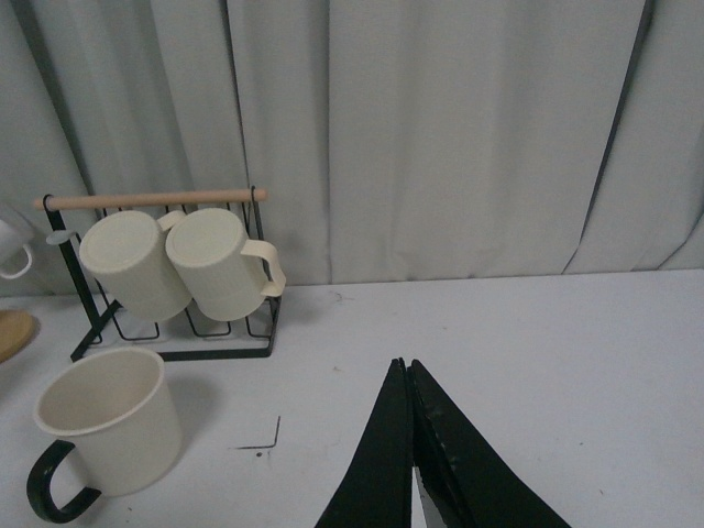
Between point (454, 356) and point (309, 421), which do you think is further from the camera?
point (454, 356)

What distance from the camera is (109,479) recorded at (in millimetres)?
333

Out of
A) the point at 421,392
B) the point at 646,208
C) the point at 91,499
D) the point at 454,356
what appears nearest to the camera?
the point at 421,392

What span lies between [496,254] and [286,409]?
1.159ft

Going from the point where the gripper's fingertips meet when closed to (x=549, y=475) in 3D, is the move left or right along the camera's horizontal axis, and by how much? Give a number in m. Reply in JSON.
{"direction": "right", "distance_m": 0.156}

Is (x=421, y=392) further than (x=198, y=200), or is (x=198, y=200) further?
(x=198, y=200)

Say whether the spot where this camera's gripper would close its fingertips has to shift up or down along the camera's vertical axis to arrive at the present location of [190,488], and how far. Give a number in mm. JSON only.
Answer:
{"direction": "down", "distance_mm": 159}

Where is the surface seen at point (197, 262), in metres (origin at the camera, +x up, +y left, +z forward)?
(0.006, 0.140, 0.395)

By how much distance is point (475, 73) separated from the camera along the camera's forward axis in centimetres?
46.4

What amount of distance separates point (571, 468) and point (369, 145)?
0.372 meters

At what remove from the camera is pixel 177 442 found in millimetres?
382

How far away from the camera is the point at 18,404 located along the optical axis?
444mm

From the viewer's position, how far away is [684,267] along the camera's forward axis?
63.9 centimetres

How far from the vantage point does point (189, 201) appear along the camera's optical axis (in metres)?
0.469

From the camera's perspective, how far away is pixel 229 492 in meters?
0.356

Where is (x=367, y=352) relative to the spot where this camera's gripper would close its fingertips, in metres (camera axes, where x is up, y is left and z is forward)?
(-0.073, -0.010, 0.402)

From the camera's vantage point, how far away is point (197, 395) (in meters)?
0.450

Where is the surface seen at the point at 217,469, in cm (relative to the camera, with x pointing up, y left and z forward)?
(-17.2, 11.6, 37.4)

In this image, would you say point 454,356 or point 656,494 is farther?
point 454,356

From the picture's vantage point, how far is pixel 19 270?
520 mm

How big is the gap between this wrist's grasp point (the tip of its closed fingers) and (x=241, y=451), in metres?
0.338

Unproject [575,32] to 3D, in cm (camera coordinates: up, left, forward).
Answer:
(24.2, -22.8, 44.3)

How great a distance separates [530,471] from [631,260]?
1.307 feet

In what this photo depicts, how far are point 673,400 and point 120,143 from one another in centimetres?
63.3

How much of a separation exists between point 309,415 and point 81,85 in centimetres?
42.2

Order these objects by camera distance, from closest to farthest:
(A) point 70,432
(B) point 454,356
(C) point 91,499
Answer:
(A) point 70,432, (C) point 91,499, (B) point 454,356

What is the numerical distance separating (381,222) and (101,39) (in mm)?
354
